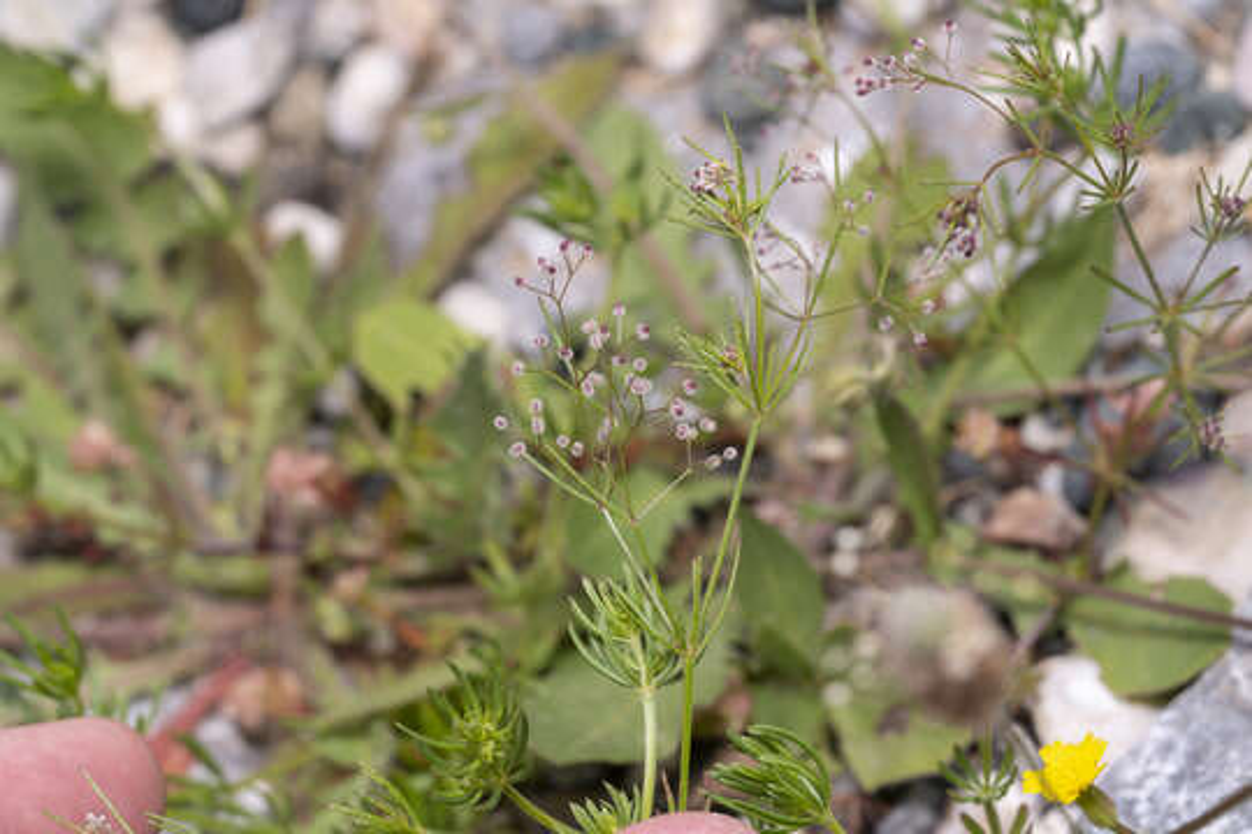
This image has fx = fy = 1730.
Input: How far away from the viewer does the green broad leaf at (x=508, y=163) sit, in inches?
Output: I'd say 10.2 inches.
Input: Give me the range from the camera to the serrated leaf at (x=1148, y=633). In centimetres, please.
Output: Depth: 18.9 centimetres.
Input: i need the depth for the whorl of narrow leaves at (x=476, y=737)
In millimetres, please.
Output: I'd say 157 millimetres.
